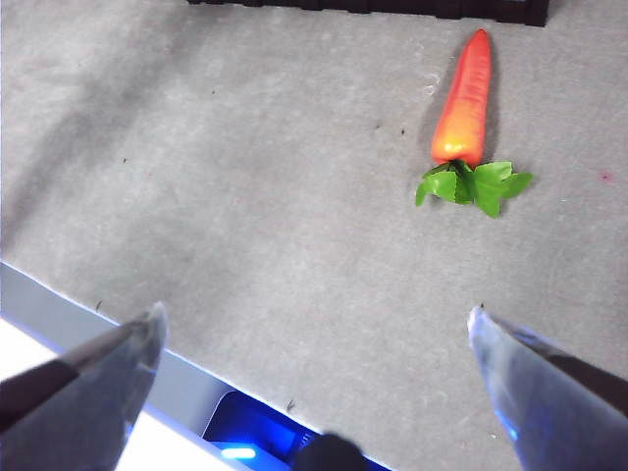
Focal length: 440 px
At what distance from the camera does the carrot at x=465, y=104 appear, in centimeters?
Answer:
~34.9 cm
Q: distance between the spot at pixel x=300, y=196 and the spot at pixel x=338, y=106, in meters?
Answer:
~0.096 m
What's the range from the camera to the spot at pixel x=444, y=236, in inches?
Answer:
~13.9 in
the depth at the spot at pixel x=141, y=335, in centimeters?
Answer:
~11.1 cm
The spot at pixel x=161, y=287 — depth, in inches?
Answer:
~16.3 in
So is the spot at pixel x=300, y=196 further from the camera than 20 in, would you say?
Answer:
Nope
